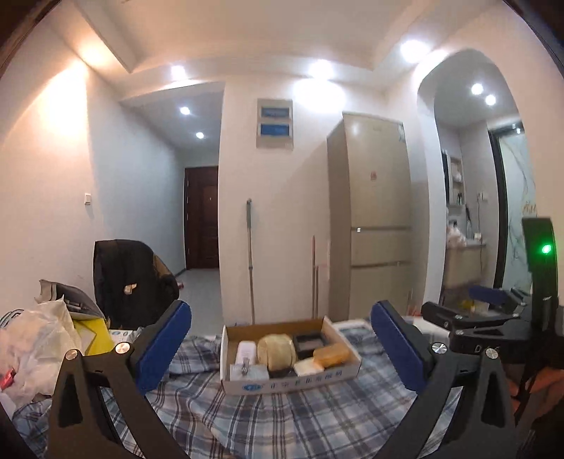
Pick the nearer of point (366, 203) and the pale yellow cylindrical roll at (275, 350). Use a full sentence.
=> Looking at point (366, 203) and the pale yellow cylindrical roll at (275, 350), the camera sits closer to the pale yellow cylindrical roll at (275, 350).
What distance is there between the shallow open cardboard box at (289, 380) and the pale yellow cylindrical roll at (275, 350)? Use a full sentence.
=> The actual distance between the shallow open cardboard box at (289, 380) and the pale yellow cylindrical roll at (275, 350) is close to 0.06 m.
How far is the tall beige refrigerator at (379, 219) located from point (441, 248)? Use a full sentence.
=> Measured point to point, the tall beige refrigerator at (379, 219) and point (441, 248) are 0.78 m apart.
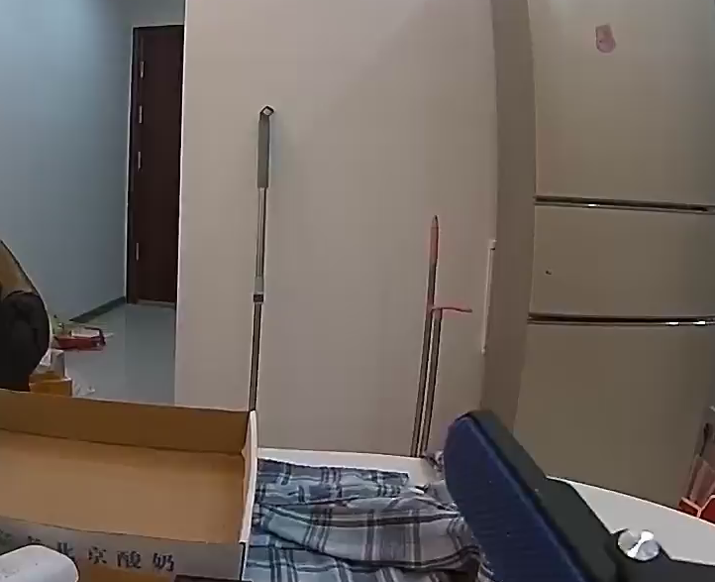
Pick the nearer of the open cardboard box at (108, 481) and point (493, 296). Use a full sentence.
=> Looking at the open cardboard box at (108, 481) and point (493, 296), the camera sits closer to the open cardboard box at (108, 481).
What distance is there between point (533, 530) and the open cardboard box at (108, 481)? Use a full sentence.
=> The actual distance between point (533, 530) and the open cardboard box at (108, 481) is close to 0.40 m.
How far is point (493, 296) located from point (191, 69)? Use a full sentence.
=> Measured point to point, point (493, 296) and point (191, 69) are 1.11 m apart.
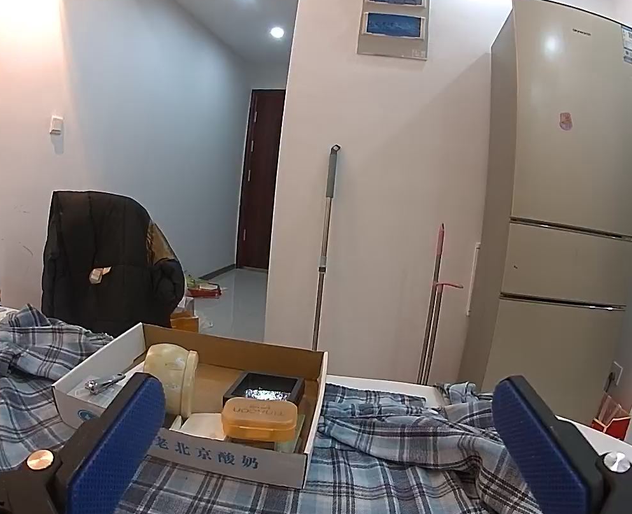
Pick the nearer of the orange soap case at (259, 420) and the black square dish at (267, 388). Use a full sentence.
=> Looking at the orange soap case at (259, 420) and the black square dish at (267, 388), the camera sits closer to the orange soap case.
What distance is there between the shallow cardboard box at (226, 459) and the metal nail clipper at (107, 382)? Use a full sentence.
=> The actual distance between the shallow cardboard box at (226, 459) and the metal nail clipper at (107, 382) is close to 0.14 m.
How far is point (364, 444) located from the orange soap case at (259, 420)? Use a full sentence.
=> Measured point to point, point (364, 444) and the orange soap case at (259, 420) are 0.11 m apart.
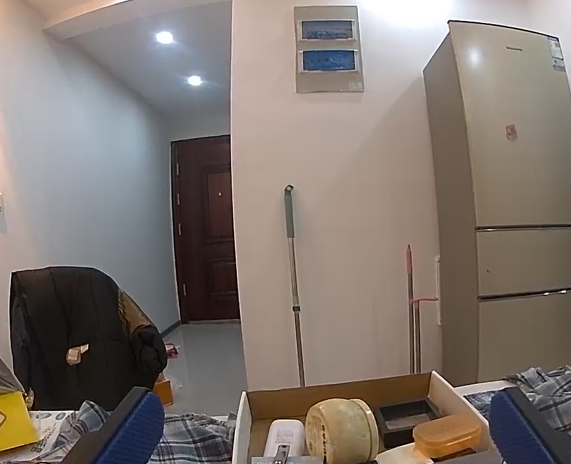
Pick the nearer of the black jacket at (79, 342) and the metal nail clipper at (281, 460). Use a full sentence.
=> Looking at the black jacket at (79, 342) and the metal nail clipper at (281, 460), the camera sits closer to the metal nail clipper.
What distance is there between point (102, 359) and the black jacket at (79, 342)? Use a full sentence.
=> The actual distance between point (102, 359) and the black jacket at (79, 342) is close to 0.12 m.
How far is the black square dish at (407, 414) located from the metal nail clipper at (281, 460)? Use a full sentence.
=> Measured point to point, the black square dish at (407, 414) and the metal nail clipper at (281, 460) are 0.17 m apart.
